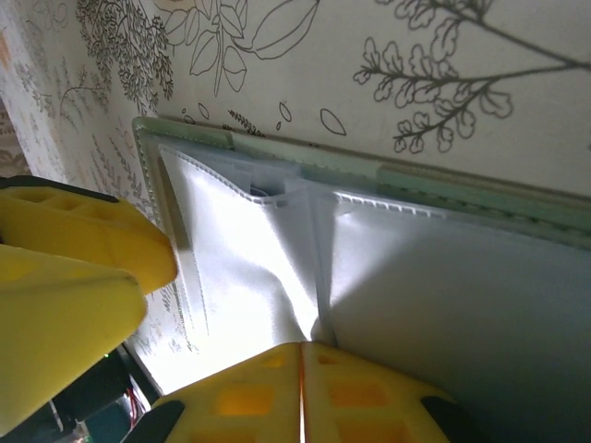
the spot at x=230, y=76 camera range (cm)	8.6
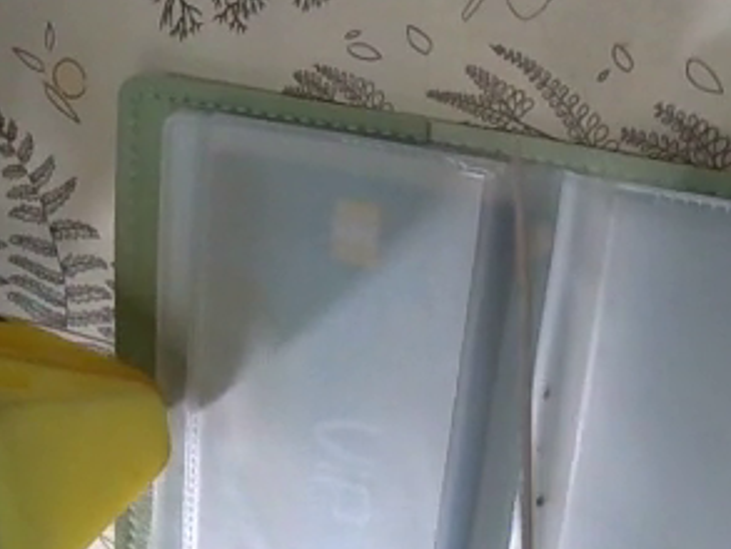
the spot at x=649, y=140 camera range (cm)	15.3
